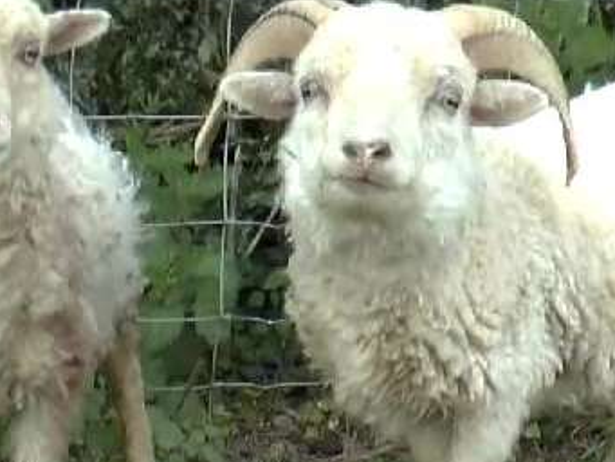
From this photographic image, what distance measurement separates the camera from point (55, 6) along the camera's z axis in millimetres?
5563

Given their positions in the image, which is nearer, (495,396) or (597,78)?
(495,396)

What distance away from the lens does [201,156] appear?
405 cm

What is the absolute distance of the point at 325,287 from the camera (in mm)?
3878

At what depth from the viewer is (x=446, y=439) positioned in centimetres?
405

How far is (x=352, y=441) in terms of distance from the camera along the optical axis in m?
5.35

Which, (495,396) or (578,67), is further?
(578,67)

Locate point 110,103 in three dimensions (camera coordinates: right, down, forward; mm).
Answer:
(-586, -378, 5579)

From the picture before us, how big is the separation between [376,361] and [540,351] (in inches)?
14.4

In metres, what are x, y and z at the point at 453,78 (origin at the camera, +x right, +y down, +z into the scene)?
(0.28, -0.30, 3.63)

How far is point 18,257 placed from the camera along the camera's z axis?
3890 millimetres

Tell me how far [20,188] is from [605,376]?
1.34 meters

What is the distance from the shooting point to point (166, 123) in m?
5.56

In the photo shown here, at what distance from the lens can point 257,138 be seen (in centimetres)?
563

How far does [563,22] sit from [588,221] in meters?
1.38

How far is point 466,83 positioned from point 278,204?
0.70 metres

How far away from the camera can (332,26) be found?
3.69 meters

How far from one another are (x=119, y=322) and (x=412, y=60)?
4.06 feet

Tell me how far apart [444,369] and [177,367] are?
155cm

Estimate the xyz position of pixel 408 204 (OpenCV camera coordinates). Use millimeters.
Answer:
(194, -50, 3572)
